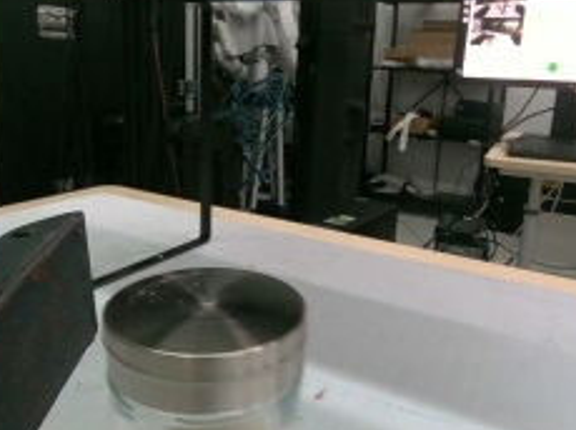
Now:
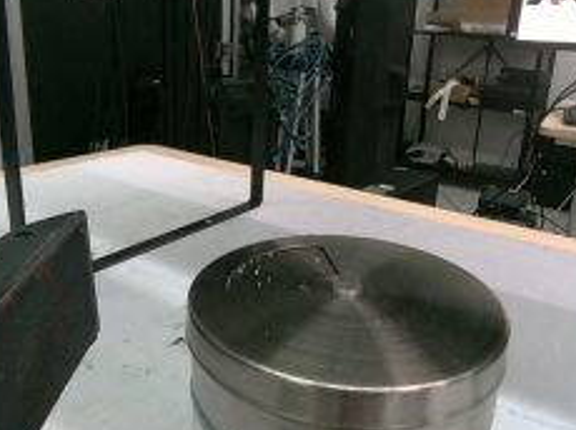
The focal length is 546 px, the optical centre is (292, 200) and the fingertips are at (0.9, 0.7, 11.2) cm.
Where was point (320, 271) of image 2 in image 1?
[191, 292]
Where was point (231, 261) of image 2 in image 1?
[137, 287]
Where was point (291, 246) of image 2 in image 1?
[176, 276]
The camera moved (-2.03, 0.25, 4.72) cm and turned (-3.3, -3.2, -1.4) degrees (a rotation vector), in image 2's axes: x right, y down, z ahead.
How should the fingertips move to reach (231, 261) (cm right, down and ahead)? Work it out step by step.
Same point in image 1: (137, 287)
Lens distortion: small
With the camera's turn undone = (137, 287) rotated by (3.3, 3.2, 1.4) degrees = (169, 251)
Shift in x = 169 - 231 = -62 px
Pixels from centre = 169 - 292 = -123 px
Depth = (focal length · move right - pixels from centre · move ahead) / shift = (546 · (-2.03) - (-123) · 4.72) / (-62) = (-1108.38 - (-580.56)) / (-62) = -527.82 / (-62) = 8.5 cm
Right of the camera = (x - centre x) · depth / focal length = (231 - 292) · 8.5 / 546 = -0.9 cm
Down from the camera = (y - centre y) · depth / focal length = (261 - 200) · 8.5 / 546 = 0.9 cm
Offset = (right, down, depth) - fingertips = (-0.9, 0.9, 8.5) - (0.9, 0.7, 11.2) = (-1.8, 0.2, -2.7) cm
Would closing now pinch that exact spot? maybe
